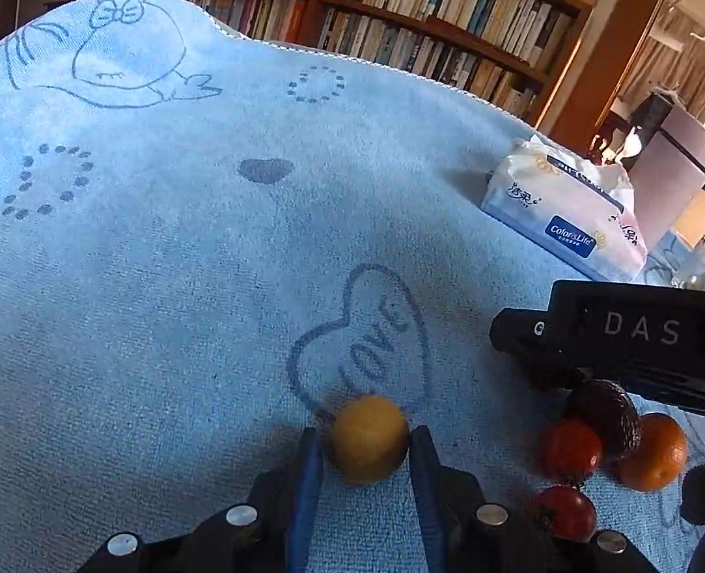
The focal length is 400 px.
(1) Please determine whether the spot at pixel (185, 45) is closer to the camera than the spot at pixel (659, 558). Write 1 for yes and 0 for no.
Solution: 0
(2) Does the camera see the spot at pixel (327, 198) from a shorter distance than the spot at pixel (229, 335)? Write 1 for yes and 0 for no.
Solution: 0
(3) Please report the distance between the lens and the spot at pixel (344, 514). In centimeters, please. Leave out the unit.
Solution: 10.6
